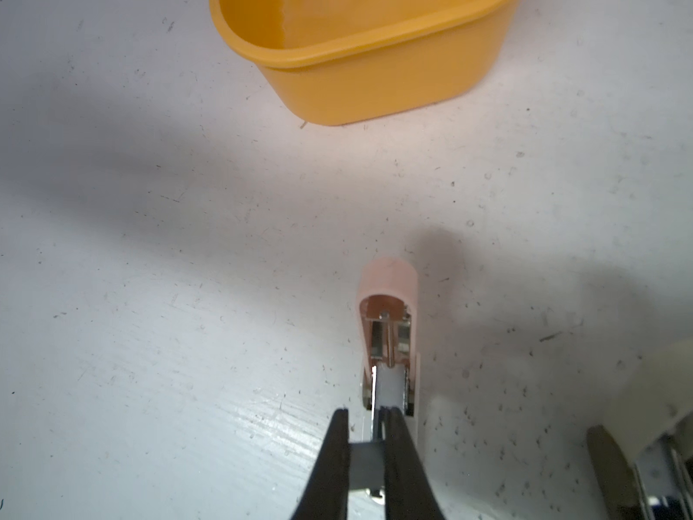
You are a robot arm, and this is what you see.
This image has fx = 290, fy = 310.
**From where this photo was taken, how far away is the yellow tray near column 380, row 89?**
roughly 156 mm

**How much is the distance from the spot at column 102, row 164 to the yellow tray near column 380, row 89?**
roughly 219 mm

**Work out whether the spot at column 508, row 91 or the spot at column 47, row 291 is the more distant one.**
the spot at column 47, row 291

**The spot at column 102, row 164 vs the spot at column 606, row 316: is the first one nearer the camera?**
no

